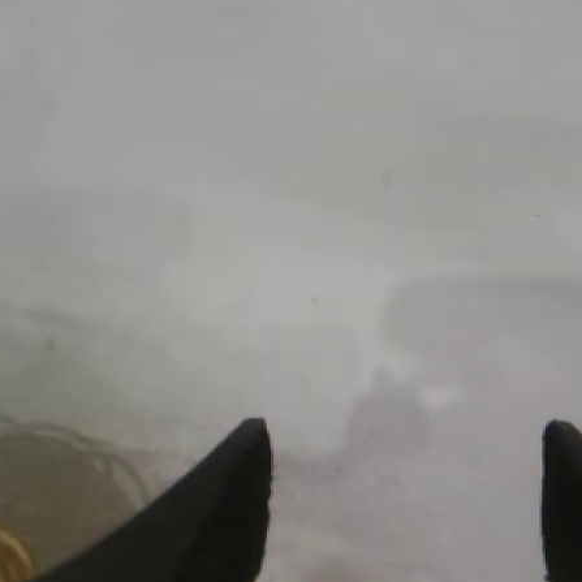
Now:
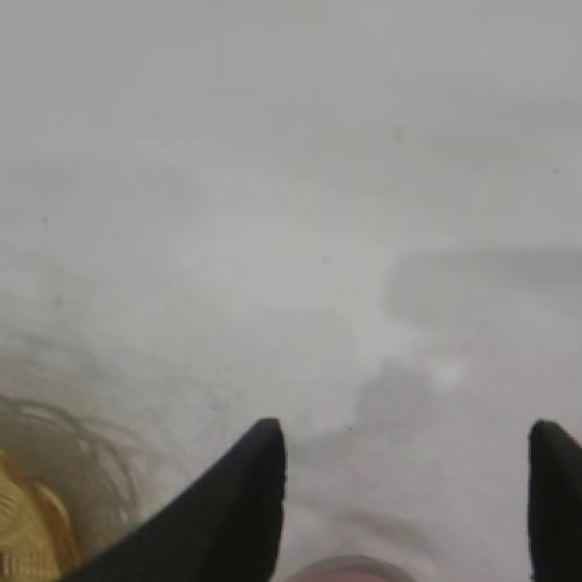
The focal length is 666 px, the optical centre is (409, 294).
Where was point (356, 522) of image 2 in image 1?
[346, 562]
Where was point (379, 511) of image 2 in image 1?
[371, 549]
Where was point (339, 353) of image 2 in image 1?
[327, 382]
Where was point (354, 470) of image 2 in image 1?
[345, 506]
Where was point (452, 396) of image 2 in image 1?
[446, 425]
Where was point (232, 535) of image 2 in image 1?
on the gripper
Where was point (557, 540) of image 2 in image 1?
on the gripper
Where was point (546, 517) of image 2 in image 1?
on the gripper
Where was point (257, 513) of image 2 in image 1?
on the gripper
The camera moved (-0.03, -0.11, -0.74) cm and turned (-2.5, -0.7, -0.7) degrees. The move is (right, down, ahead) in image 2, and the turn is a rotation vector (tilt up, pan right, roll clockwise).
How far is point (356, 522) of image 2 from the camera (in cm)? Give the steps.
In image 1: (346, 562)
Lens distortion: small
Corrected for the turn = (346, 562) rotated by (2.5, 0.7, 0.7) degrees = (352, 528)
Disparity in y = 528 − 522 = 6 px, too small to triangulate
Estimated depth ≈ 21.7 cm
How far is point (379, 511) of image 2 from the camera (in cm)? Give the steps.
In image 1: (371, 549)
Lens distortion: small
Corrected for the turn = (371, 549) rotated by (2.5, 0.7, 0.7) degrees = (377, 516)
Disparity in y = 516 − 511 = 5 px, too small to triangulate
Estimated depth ≈ 21.6 cm
